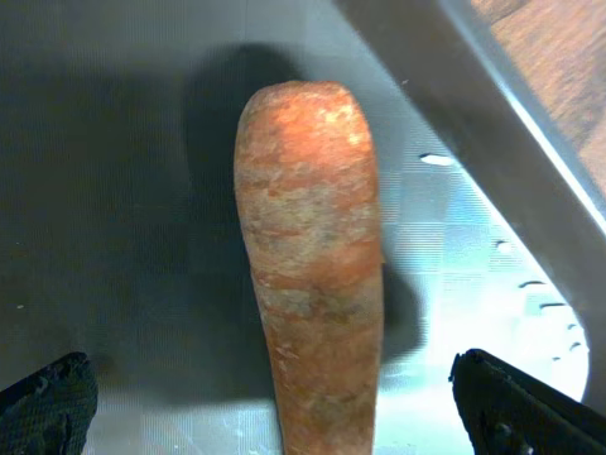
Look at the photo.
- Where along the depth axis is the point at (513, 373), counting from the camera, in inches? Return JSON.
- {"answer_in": 3.2}
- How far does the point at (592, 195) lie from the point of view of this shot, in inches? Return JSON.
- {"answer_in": 3.6}
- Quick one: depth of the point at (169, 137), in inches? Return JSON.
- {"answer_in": 3.4}
